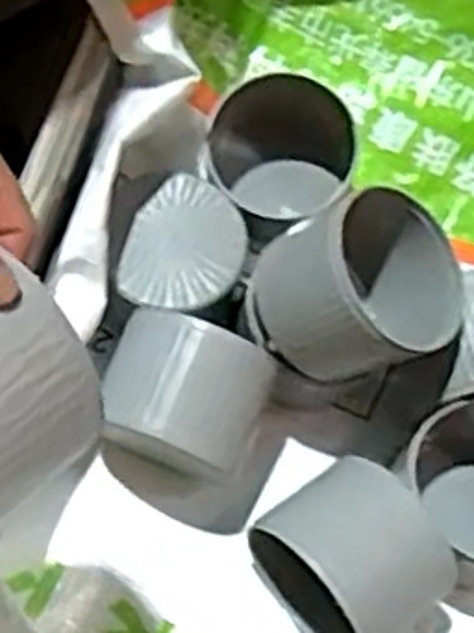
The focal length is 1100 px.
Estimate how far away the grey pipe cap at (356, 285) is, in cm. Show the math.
Edges: (257, 324), (451, 250)
Actual size ≈ 13.3 cm
Apparent size = √((451 − 257)² + (324 − 250)²) = 208 px
Depth = focal length × actual size ÷ apparent size = 1100 × 13.3 ÷ 208 = 70.3 cm
